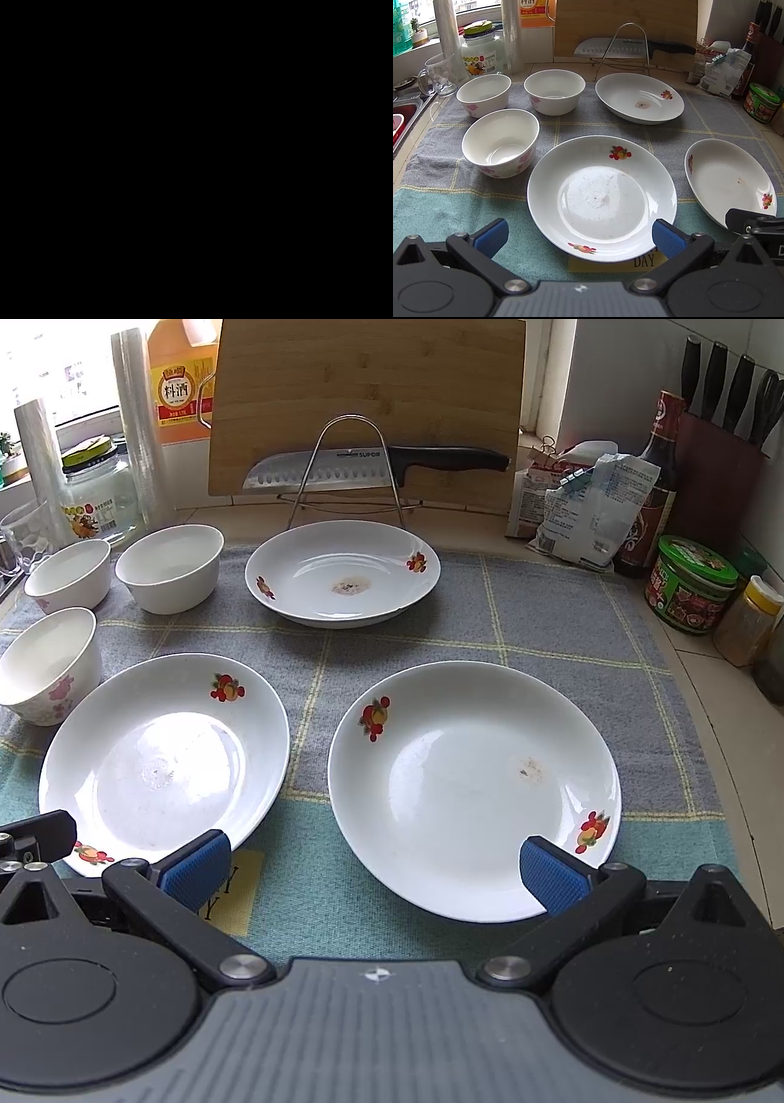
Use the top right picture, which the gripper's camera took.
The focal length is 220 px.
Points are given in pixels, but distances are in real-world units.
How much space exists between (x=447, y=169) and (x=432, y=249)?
26.3 centimetres

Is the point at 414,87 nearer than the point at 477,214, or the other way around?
the point at 477,214

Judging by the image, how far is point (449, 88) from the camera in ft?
1.458

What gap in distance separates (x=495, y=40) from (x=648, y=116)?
405 millimetres

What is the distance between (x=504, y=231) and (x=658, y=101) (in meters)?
0.418

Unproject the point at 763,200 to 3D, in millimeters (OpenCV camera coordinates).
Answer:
(293, 64, 276)

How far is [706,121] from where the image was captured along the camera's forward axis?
43.1cm

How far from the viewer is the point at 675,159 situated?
1.130 feet

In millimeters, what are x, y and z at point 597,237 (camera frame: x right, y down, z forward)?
(10, 91, 243)

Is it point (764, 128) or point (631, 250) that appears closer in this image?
point (631, 250)

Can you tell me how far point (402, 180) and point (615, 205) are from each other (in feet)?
1.127

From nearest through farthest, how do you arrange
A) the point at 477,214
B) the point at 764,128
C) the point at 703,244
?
the point at 703,244 < the point at 477,214 < the point at 764,128

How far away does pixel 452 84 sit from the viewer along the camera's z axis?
447 mm

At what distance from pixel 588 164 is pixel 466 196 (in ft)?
0.578

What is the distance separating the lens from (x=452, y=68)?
0.422m

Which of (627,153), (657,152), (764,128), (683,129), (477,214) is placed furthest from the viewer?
(764,128)

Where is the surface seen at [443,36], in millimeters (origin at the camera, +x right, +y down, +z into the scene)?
(-362, -316, 404)

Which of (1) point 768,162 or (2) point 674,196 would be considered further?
(1) point 768,162

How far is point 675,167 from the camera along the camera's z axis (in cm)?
33.2

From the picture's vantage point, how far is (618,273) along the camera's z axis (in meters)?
0.217

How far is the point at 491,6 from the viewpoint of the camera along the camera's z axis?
53.2 cm

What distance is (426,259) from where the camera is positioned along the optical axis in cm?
6.3

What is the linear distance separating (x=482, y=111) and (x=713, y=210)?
0.410 metres
